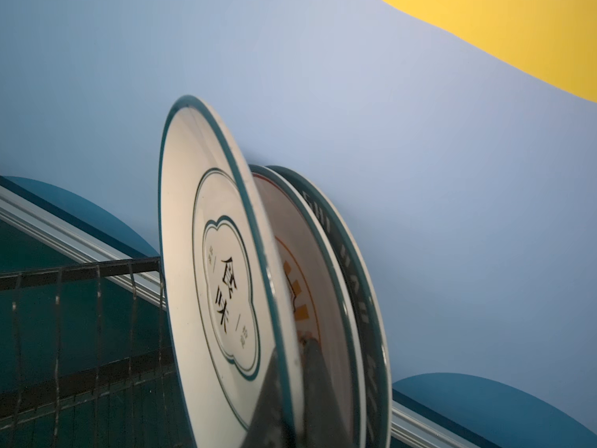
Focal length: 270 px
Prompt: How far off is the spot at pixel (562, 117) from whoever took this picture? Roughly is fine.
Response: roughly 22cm

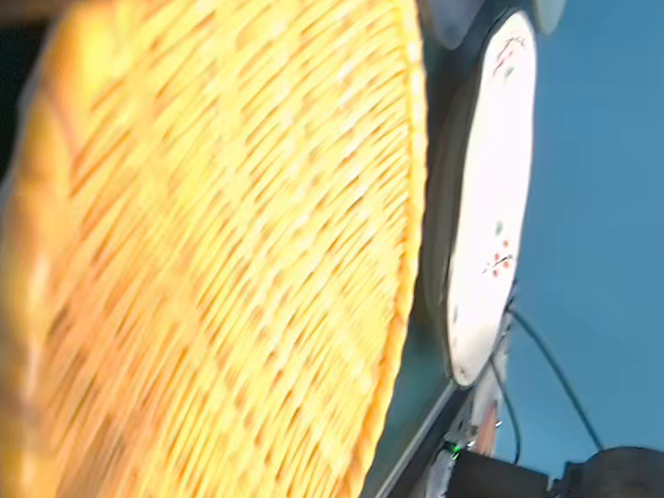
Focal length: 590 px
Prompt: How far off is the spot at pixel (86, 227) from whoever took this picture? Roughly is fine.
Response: roughly 8cm

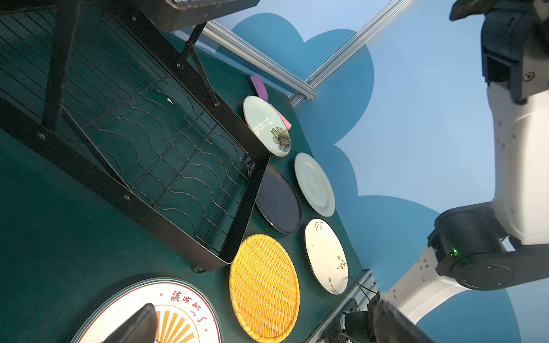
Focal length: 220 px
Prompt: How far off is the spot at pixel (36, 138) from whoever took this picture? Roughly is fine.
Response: roughly 21cm

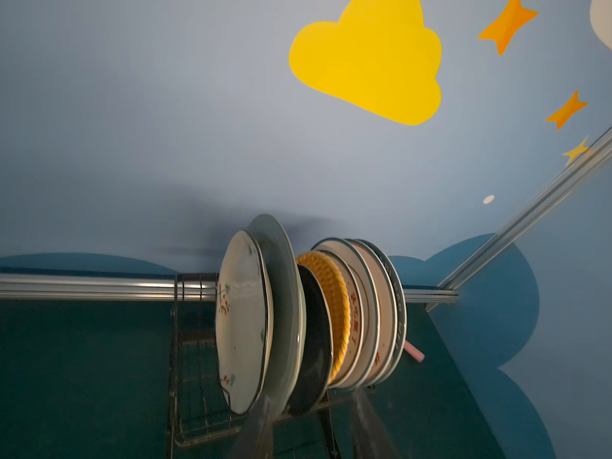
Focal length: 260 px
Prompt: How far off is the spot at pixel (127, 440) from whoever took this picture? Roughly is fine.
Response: roughly 40cm

